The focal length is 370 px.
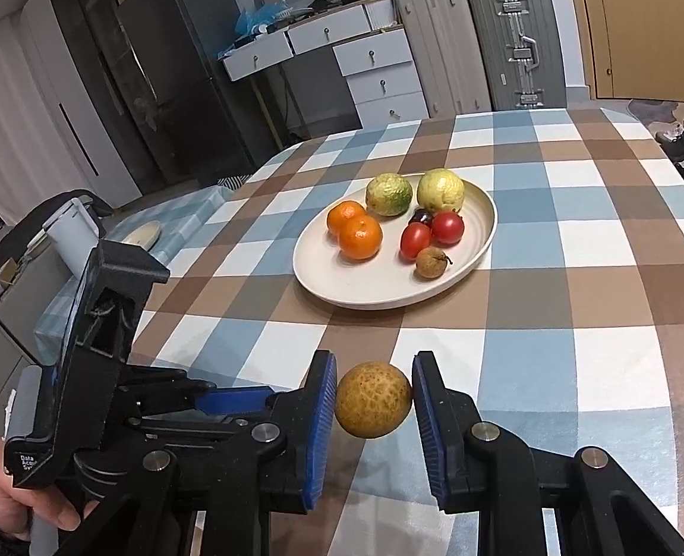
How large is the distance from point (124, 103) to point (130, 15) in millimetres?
772

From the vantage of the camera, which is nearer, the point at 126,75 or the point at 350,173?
the point at 350,173

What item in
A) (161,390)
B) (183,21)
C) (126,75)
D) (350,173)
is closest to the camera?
(161,390)

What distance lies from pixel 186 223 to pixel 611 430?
1007 mm

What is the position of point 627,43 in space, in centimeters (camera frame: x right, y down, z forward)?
(182.3, -155.1, 144.1)

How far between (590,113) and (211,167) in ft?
8.08

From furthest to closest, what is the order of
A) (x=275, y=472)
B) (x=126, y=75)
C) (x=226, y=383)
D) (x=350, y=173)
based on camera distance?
1. (x=126, y=75)
2. (x=350, y=173)
3. (x=226, y=383)
4. (x=275, y=472)

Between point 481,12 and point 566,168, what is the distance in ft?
5.46

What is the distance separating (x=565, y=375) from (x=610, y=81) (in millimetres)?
2605

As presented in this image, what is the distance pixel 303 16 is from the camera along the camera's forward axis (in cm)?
177.8

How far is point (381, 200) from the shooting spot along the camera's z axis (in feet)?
1.26

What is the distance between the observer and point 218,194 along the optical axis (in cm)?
107.0

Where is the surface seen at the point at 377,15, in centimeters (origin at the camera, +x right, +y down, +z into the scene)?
(16.0, -139.9, 157.6)

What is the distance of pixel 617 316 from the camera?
21.6 centimetres

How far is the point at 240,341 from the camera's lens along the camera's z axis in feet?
1.15

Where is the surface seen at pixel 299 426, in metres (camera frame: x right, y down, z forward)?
(-0.011, 0.036, 0.083)

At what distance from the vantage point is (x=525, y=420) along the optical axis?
19.5cm

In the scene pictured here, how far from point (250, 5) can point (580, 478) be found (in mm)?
2849

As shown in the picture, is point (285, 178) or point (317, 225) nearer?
point (317, 225)

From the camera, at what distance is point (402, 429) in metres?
0.22

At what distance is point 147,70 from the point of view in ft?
6.51

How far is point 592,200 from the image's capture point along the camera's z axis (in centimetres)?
31.8

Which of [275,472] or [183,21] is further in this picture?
[183,21]
